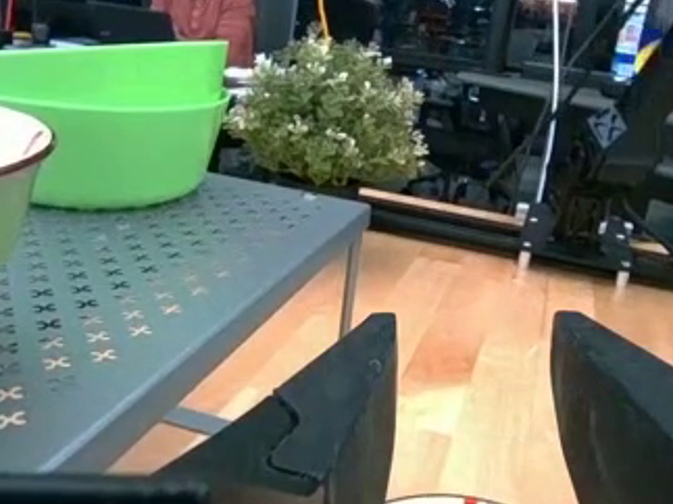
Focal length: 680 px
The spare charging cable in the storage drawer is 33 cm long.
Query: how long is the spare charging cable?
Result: 33 cm
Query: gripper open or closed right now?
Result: The gripper is open.
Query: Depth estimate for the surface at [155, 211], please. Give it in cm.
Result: 30.7
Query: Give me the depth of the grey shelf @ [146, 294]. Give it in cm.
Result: 23.0
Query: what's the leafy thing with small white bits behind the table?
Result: a bushy potted plant
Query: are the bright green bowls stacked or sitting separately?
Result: They're stacked, one inside the other.
